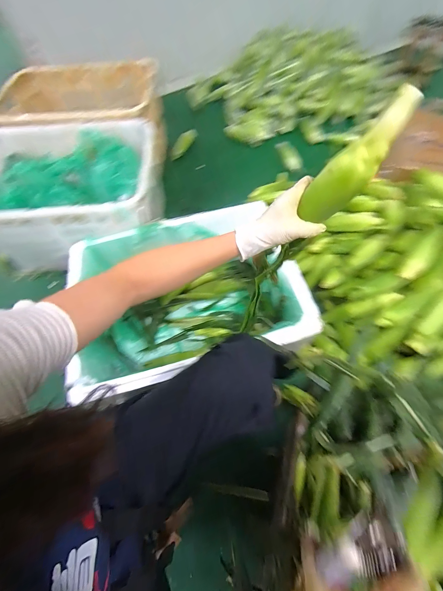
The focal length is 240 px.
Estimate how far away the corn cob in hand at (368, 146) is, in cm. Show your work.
Edge pixels: (422, 93), (301, 218)
True size ≈ 22.5 cm
Size in pixels = √((422 - 301)² + (218 - 93)²) = 174 px
Depth = focal length × true size / size in pixels = 240 × 22.5 / 174 = 31.0 cm
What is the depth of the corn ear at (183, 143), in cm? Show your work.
Edge pixels: (195, 129), (170, 158)
True size ≈ 21.5 cm
Size in pixels = √((195 - 170)² + (158 - 129)²) = 38 px
Depth = focal length × true size / size in pixels = 240 × 21.5 / 38 = 135.8 cm
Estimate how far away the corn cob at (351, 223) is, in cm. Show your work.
Edge pixels: (325, 222), (383, 222)
True size ≈ 21.8 cm
Size in pixels = 383 - 325 = 58 px
Depth = focal length × true size / size in pixels = 240 × 21.8 / 58 = 90.2 cm
